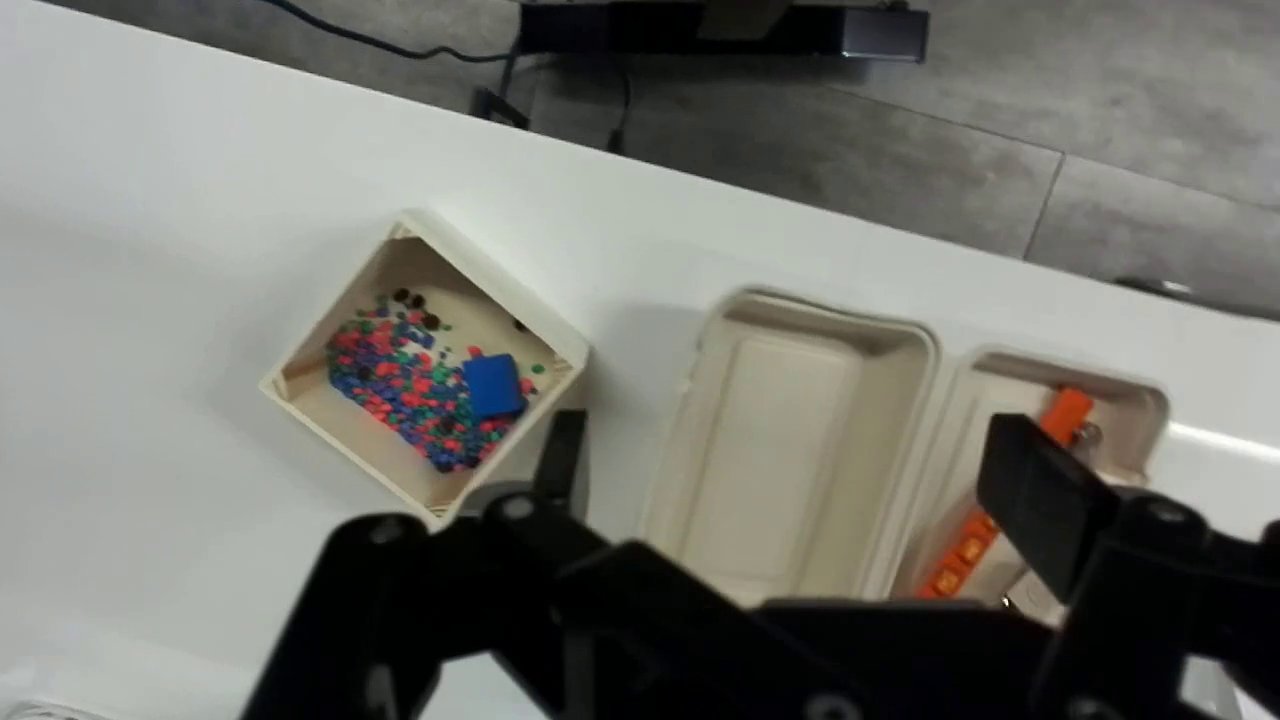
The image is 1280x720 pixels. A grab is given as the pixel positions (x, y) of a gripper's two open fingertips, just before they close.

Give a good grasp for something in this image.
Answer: [[917, 537], [993, 576]]

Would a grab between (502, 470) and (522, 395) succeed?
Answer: No

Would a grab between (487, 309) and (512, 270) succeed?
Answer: Yes

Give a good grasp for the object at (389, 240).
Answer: [[500, 413], [535, 440]]

